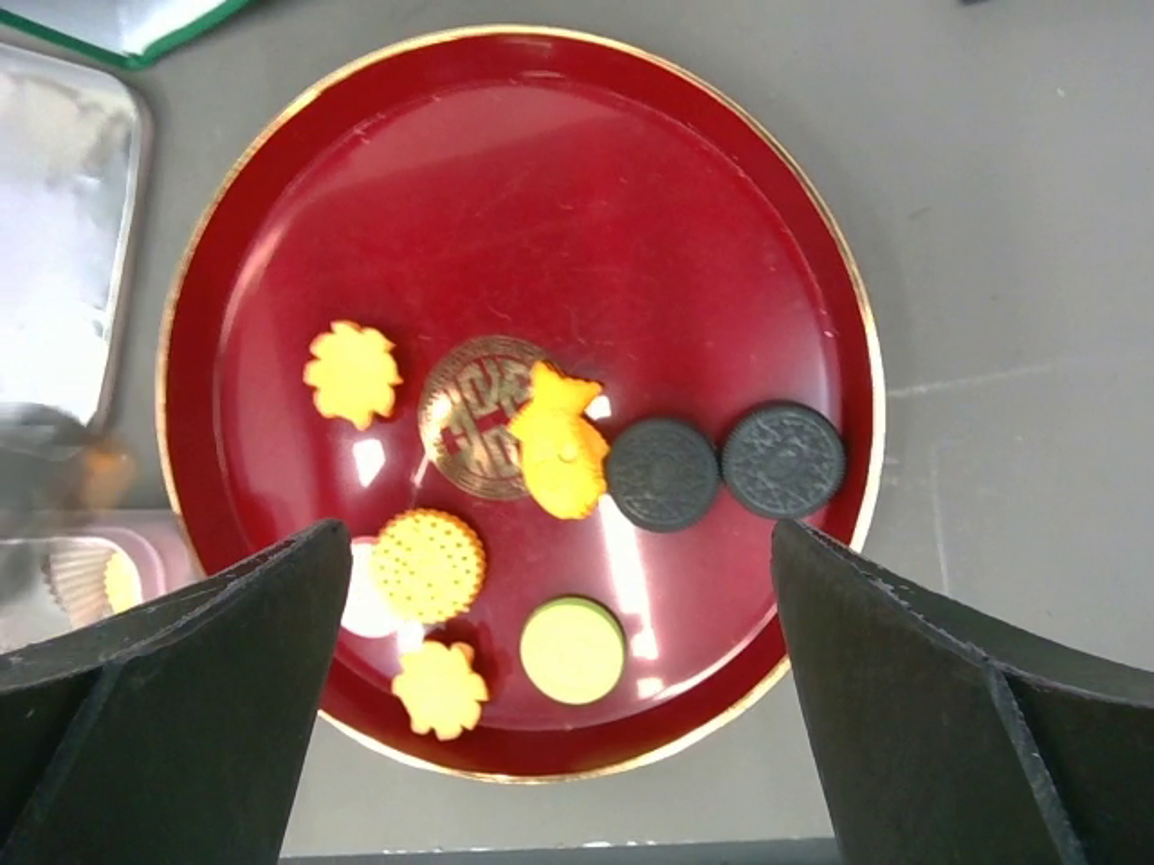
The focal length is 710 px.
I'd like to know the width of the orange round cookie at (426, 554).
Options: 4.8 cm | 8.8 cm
4.8 cm
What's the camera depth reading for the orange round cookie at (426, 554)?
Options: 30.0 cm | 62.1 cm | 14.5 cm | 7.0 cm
30.0 cm
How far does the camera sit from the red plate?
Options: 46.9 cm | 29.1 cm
29.1 cm
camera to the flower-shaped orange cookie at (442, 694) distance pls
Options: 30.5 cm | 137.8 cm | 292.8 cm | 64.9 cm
30.5 cm
